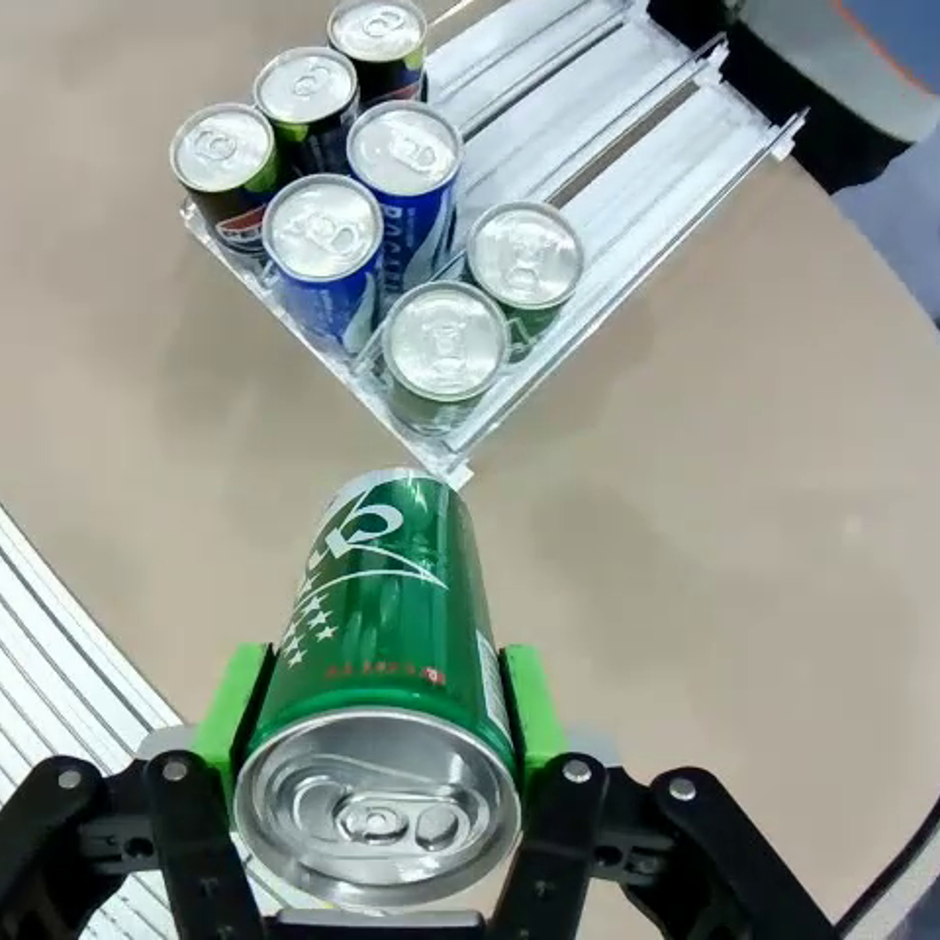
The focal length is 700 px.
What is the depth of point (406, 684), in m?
0.104
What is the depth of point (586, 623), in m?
0.414
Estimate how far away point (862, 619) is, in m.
0.406
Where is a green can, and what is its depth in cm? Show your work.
Position in the image: (382, 610)
Edges: (267, 683), (504, 692)
Span in the image = √((504 - 267)² + (692 - 683)²) = 237 px
Real span ≈ 4.1 cm
Depth = focal length · real span / span in the image = 700 · 4.1 / 237 = 12.1 cm
